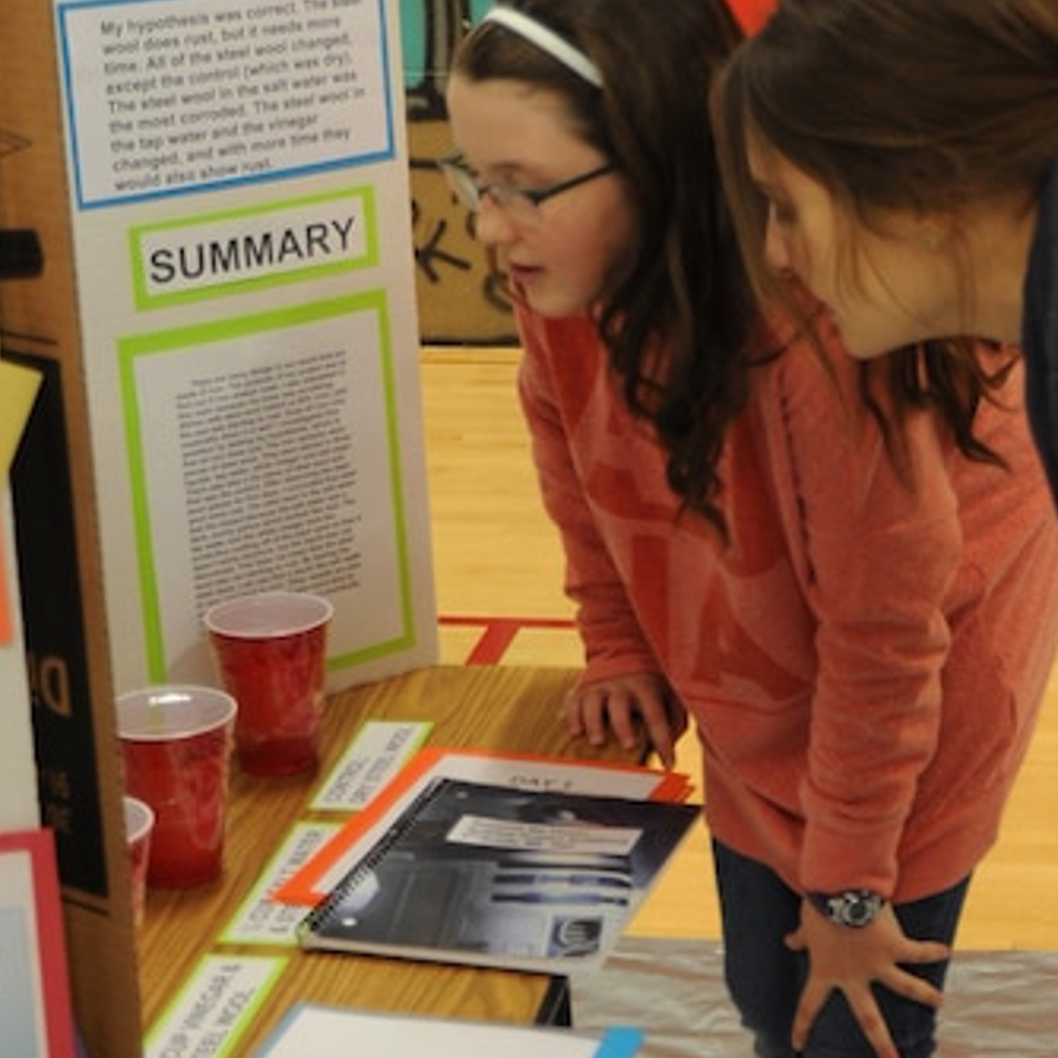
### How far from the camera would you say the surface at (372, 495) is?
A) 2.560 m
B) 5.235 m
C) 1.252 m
A

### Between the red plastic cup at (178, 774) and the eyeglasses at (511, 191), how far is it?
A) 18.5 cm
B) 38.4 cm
B

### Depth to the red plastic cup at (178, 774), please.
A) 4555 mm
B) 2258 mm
B

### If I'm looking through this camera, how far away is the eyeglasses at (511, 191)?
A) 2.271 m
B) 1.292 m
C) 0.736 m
A

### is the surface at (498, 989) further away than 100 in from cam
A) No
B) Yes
A

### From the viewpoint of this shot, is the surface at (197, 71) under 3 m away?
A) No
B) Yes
B

